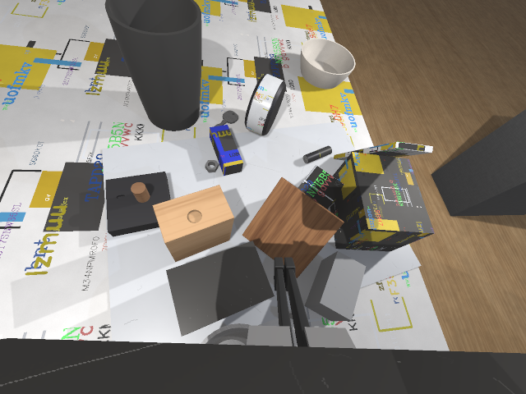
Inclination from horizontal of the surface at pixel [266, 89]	18°
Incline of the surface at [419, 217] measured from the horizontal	0°
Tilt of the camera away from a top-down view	29°
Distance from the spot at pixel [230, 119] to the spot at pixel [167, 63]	14 centimeters
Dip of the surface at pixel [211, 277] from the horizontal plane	0°
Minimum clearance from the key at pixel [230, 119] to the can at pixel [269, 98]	2 centimeters
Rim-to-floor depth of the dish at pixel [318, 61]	4 centimeters
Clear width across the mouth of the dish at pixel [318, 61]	11 centimeters
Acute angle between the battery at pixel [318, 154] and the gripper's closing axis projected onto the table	32°
